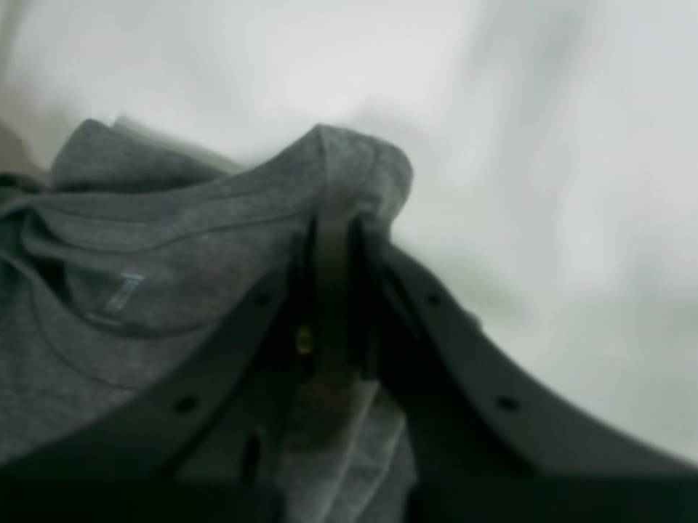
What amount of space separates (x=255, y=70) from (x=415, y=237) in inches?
4.75

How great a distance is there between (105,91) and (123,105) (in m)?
0.02

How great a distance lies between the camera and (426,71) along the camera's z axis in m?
0.18

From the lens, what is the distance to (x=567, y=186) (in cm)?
16.2

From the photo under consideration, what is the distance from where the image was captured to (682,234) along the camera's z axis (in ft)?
0.49

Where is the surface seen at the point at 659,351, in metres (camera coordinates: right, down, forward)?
(0.115, 0.034, 0.147)

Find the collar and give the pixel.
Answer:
(123, 290)

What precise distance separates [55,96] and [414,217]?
0.22 m

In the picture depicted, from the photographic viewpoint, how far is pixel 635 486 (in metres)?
0.04

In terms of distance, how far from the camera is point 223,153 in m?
0.20

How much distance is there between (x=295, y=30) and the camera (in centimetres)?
20.1

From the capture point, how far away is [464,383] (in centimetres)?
6.0

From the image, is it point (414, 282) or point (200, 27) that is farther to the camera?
point (200, 27)

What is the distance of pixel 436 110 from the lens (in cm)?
17.9

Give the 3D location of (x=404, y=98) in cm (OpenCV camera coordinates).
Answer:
(2.5, -7.5, 18.3)

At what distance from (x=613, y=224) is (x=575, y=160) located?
3.0cm

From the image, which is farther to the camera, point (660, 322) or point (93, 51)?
point (93, 51)

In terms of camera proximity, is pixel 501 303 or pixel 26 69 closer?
pixel 501 303
